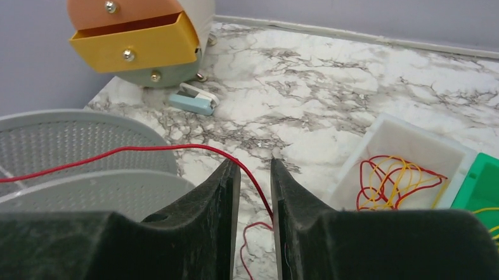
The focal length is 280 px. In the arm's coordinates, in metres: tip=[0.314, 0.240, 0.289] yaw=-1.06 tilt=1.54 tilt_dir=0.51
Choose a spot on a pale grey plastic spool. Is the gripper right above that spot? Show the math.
Pale grey plastic spool: at (134, 192)
Going straight down, the gripper lands at: (303, 268)
Gap right in the picture ~ -0.075 m
Gap up in the picture ~ -0.006 m (measured in the arm's xy plane; from this camera angle, the point appears above the landing spot)
Picture right, in the arm's axes = (cos(yaw), sin(yaw)) = (cos(-1.06), sin(-1.06)) = (0.489, -0.872)
Picture up, in the arm's axes = (-sin(yaw), cos(yaw)) = (0.872, 0.489)
Move = gap right * picture right + gap up * picture up = -0.075 * (0.489, -0.872) + (-0.006) * (0.872, 0.489) = (-0.042, 0.062) m
Target = tip + move = (0.314, 0.240) + (-0.042, 0.062) = (0.272, 0.302) m
Distance to move = sqrt((-0.042)**2 + 0.062**2) = 0.075 m
Lined up (within 0.02 m)? 0.075 >= 0.02, so no
